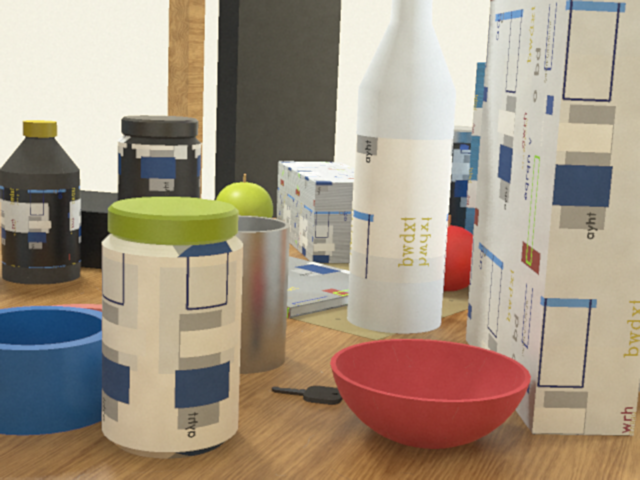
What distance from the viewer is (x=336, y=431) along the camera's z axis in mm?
549

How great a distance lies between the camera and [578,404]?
554 millimetres

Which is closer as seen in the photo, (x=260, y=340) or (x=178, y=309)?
(x=178, y=309)

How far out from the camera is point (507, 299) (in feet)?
2.036

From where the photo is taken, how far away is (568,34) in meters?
0.515

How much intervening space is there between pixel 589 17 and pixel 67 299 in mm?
493

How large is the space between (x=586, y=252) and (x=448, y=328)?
0.248m

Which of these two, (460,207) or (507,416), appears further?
(460,207)

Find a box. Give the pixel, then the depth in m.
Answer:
(317, 208), 0.983 m

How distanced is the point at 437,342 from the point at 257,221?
16.4 centimetres

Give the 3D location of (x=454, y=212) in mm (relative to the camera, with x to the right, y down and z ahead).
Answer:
(139, -28, 1001)

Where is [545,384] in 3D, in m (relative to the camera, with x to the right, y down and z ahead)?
(0.128, 0.082, 0.551)

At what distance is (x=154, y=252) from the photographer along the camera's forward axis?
478 mm

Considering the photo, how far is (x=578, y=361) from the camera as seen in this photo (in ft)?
1.803

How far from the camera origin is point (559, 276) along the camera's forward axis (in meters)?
0.540

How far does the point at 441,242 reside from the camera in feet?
2.481

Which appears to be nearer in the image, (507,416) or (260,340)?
(507,416)

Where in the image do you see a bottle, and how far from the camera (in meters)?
(40, 210), 0.847 meters

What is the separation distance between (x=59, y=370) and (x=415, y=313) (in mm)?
313
